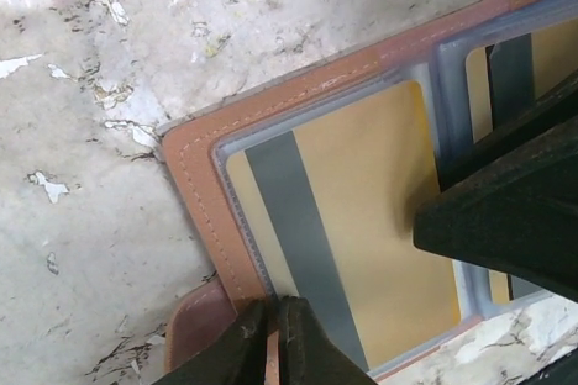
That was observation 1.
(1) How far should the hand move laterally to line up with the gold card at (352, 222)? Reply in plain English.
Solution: The left-right offset of the gold card at (352, 222) with respect to the end effector is 22 millimeters right.
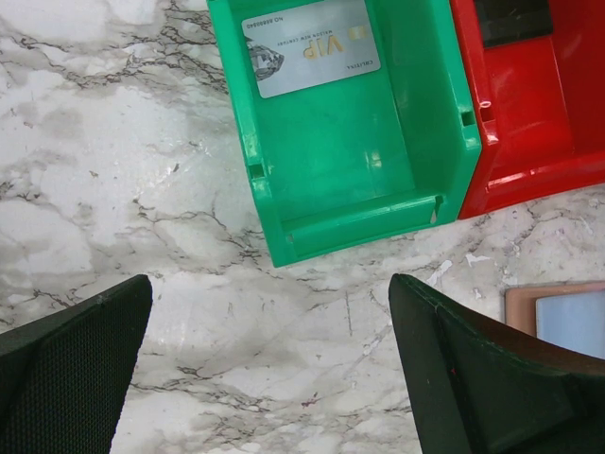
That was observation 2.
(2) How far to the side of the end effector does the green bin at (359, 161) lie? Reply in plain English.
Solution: Seen from the wrist camera, the green bin at (359, 161) is offset from the fingertips by 57 millimeters right.
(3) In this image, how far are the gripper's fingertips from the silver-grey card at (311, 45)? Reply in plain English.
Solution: Straight-line range from the fingertips to the silver-grey card at (311, 45): 198 millimeters.
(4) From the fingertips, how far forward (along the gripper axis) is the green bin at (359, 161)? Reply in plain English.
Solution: The forward distance from the fingertips along the gripper's pointing direction to the green bin at (359, 161) is 139 millimeters.
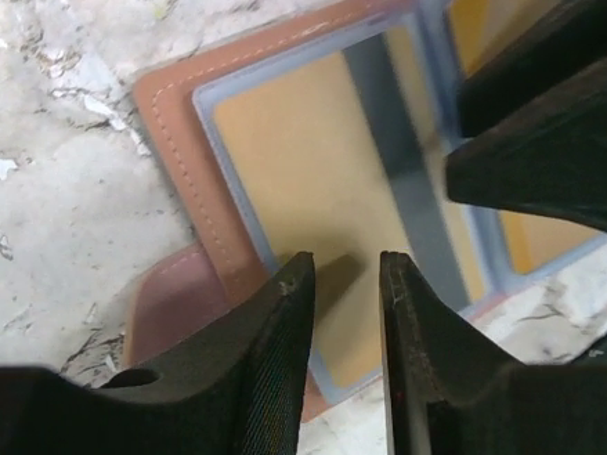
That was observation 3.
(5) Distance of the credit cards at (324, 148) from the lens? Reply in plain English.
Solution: Relative to the camera, the credit cards at (324, 148) sit at a depth of 151 millimeters.
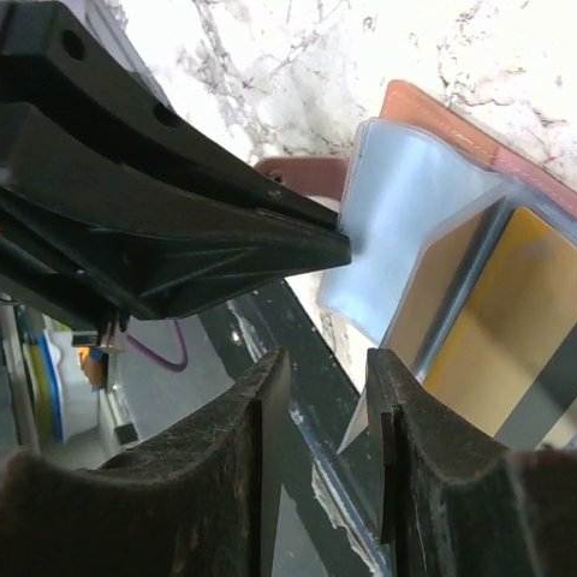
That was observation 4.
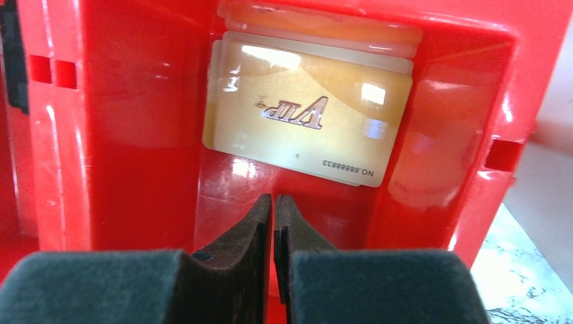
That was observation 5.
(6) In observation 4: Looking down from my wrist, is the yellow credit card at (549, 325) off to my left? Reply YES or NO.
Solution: NO
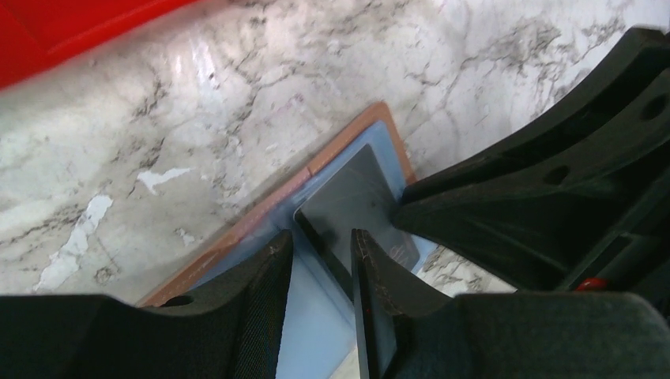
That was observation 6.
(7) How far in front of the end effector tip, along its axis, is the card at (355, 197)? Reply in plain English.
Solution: For the fingertips to be even with the card at (355, 197), the arm must advance 31 millimeters.
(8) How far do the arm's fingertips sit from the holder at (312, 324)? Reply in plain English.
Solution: Right now, the holder at (312, 324) is 53 millimeters from the gripper tips.
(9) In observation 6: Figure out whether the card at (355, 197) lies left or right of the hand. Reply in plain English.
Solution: To reach the card at (355, 197), the hand has to go right.
